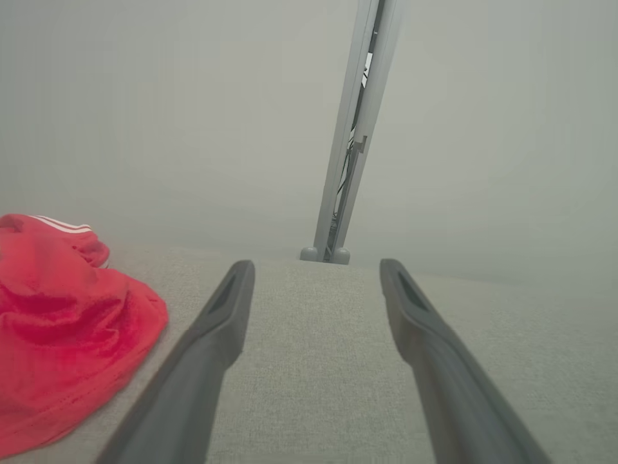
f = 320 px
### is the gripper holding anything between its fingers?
no, it's empty

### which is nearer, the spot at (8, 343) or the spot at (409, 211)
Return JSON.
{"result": "spot at (8, 343)"}

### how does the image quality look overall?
it looks hazy and low in contrast, with the gripper fingers a bit blurry.

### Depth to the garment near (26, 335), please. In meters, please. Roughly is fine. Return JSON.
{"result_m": 0.22}

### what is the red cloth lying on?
it's lying on the grey fabric-like surface.

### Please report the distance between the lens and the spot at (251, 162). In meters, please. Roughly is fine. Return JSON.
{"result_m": 0.64}

